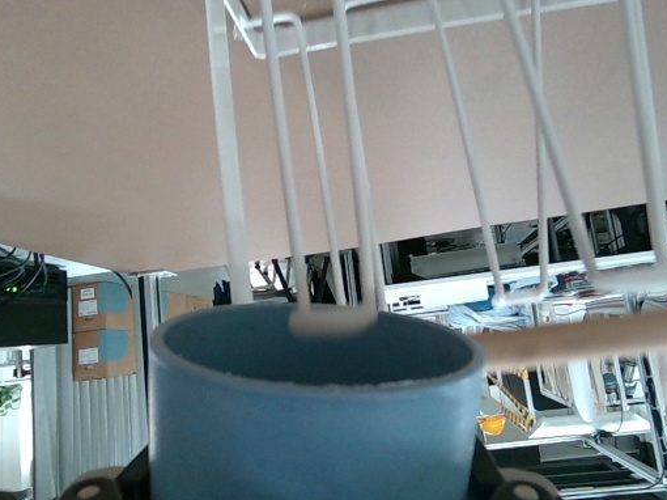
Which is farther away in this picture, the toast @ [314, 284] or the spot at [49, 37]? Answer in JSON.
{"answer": null}
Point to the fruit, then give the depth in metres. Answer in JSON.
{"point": null, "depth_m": null}
